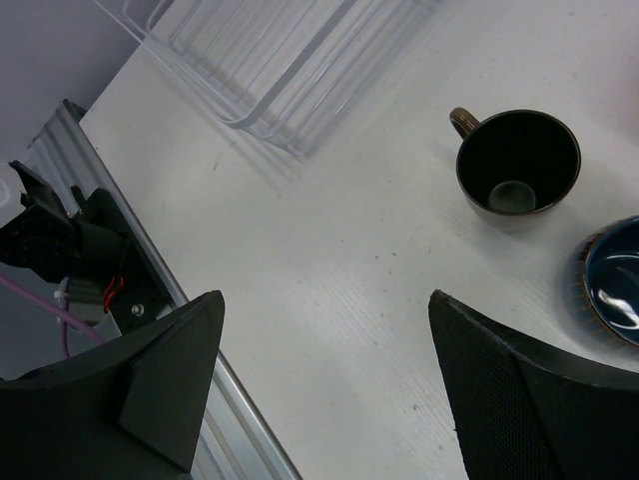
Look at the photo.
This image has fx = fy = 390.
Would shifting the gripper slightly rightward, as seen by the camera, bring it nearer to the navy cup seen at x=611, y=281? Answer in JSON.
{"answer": "yes"}

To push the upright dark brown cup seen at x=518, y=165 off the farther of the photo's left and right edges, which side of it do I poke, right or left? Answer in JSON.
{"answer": "right"}

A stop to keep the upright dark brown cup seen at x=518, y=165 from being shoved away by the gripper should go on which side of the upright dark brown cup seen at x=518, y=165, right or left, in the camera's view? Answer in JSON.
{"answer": "right"}

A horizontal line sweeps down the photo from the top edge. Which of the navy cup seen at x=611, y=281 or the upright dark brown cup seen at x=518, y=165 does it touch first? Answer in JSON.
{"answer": "the upright dark brown cup"}

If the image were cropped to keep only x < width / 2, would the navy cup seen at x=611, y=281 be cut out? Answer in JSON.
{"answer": "yes"}

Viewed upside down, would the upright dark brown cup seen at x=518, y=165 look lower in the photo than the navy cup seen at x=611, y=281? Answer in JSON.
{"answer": "yes"}

